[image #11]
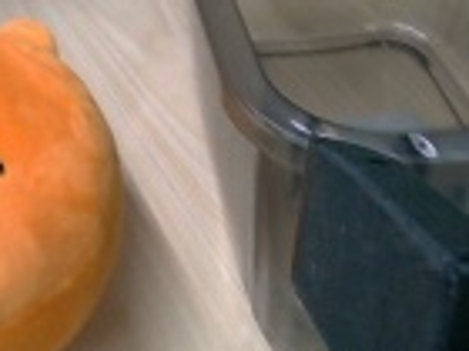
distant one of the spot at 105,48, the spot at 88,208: the spot at 105,48
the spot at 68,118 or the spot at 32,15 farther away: the spot at 32,15
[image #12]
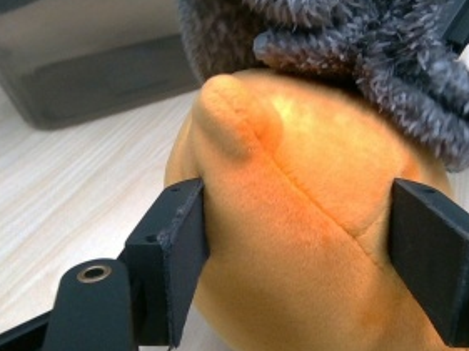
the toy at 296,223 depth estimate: 9 cm
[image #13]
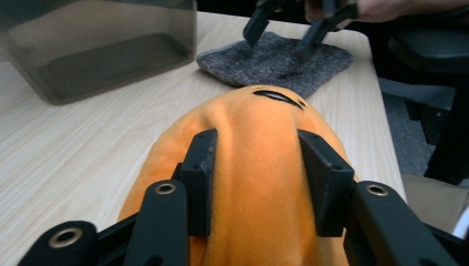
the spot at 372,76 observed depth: 32 cm
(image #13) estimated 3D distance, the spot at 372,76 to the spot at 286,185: 30 cm
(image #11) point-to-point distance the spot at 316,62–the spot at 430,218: 32 cm
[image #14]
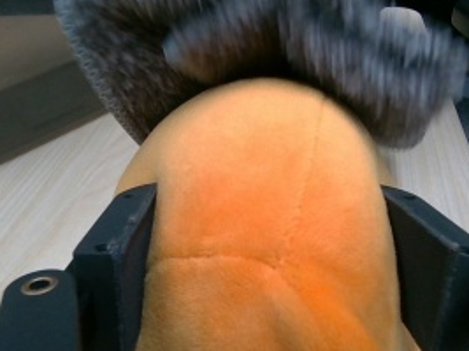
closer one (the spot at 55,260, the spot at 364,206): the spot at 364,206
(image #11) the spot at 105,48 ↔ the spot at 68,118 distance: 17 cm
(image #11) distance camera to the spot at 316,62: 40 cm
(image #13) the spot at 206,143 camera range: 9 cm
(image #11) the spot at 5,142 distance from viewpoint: 21 cm
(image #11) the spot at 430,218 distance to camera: 9 cm
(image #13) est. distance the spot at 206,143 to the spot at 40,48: 23 cm
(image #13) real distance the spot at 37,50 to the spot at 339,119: 31 cm
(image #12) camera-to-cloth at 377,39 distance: 10 cm
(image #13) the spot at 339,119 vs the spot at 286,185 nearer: the spot at 286,185
